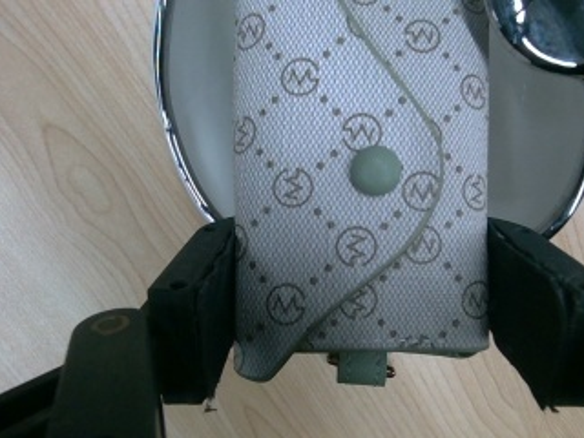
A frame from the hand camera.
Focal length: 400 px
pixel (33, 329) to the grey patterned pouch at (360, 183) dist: 182 millimeters.
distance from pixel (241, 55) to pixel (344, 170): 33 millimeters.
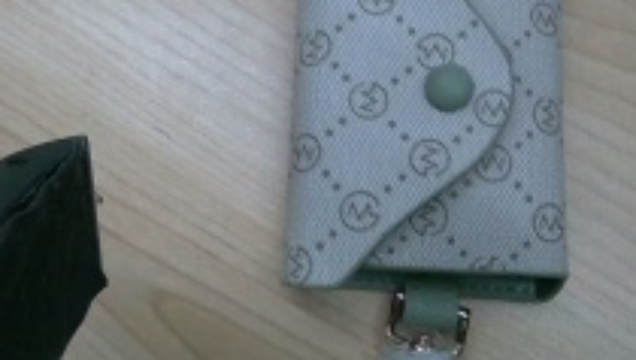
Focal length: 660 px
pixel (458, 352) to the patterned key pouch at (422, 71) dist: 65 millimeters.
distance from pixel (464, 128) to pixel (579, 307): 57 millimeters.
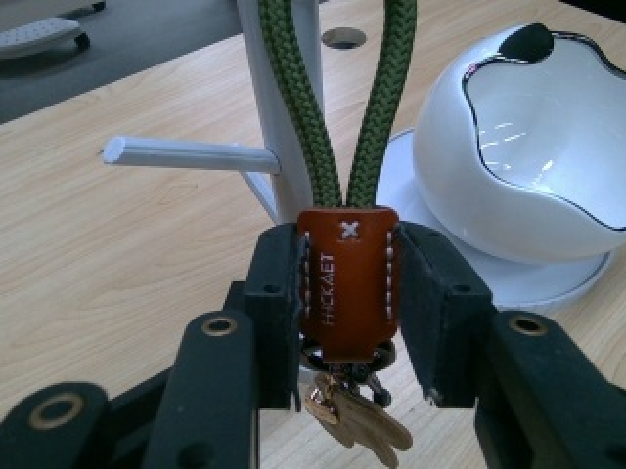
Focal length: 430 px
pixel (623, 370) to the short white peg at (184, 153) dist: 250 millimeters.
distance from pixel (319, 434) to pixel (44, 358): 161 millimeters.
